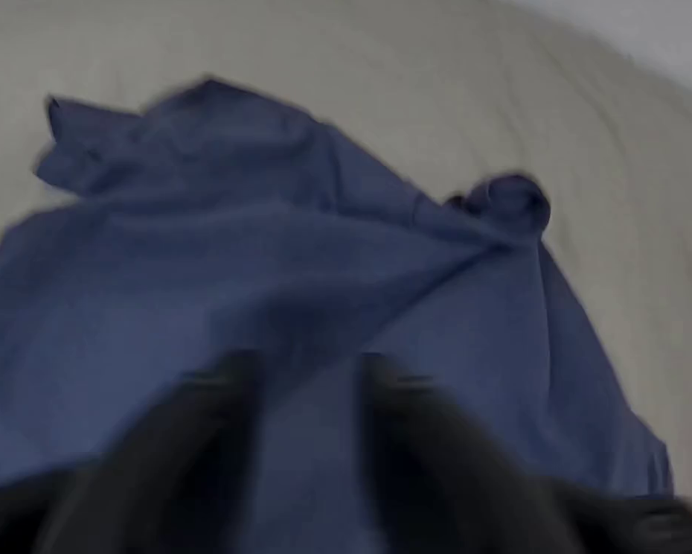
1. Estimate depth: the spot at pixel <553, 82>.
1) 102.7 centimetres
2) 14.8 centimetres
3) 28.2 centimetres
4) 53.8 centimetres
4
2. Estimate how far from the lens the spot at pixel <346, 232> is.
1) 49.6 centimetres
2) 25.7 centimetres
2
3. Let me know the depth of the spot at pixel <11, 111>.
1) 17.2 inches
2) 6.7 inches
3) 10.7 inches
3
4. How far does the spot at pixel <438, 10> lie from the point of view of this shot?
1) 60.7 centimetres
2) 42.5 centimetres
1
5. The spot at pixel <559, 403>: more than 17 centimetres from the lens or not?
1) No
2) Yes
2
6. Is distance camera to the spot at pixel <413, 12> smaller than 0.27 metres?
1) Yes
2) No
2
